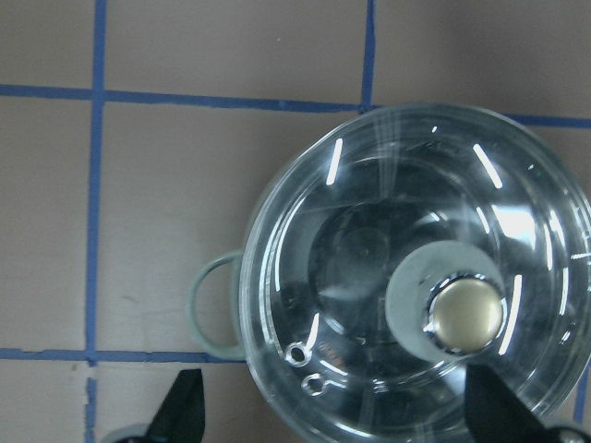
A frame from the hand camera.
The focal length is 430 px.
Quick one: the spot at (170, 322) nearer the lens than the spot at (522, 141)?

No.

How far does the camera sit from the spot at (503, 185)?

About 30.4 cm.

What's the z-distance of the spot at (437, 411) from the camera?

About 31.4 cm.

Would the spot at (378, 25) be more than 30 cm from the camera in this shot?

Yes.

